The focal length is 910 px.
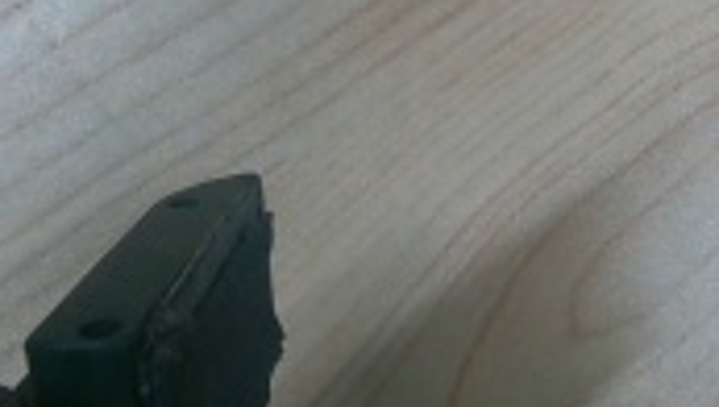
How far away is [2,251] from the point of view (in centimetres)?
13.0

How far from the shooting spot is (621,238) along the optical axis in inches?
5.10

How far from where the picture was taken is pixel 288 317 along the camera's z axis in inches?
5.06

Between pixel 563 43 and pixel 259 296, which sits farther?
pixel 563 43

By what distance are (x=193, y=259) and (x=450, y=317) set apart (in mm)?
51

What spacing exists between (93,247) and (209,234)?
0.141ft

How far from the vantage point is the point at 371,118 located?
13.1 cm

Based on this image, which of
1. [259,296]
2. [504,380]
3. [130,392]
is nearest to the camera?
[130,392]

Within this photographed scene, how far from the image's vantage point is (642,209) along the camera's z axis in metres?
0.130

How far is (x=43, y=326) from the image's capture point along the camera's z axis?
0.077 m

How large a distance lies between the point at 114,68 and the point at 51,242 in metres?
0.026

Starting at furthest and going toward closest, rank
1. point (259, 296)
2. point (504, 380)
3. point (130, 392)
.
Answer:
1. point (504, 380)
2. point (259, 296)
3. point (130, 392)

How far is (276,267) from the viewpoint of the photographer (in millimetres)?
129

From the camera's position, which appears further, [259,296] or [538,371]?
[538,371]

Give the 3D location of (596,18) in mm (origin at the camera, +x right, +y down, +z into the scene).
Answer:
(35, -28, 133)

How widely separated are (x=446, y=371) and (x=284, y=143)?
4.0cm

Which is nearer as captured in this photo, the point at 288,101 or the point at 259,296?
the point at 259,296

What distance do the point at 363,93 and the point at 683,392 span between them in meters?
0.064

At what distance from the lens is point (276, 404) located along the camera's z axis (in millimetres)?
127

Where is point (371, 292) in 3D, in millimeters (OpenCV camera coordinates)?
(2, 13, 129)

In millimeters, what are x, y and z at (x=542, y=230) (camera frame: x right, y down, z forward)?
(27, 4, 130)

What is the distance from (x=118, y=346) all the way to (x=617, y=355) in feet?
0.259

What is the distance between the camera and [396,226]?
13.0cm
